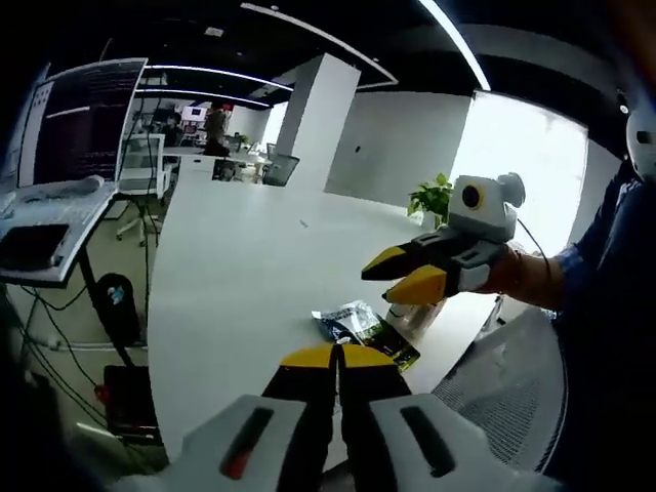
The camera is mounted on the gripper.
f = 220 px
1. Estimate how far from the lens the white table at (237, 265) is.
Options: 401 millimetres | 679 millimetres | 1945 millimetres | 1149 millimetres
401 millimetres
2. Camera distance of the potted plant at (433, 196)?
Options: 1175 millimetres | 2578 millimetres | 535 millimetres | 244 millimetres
1175 millimetres
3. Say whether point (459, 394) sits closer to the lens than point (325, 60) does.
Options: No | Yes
Yes
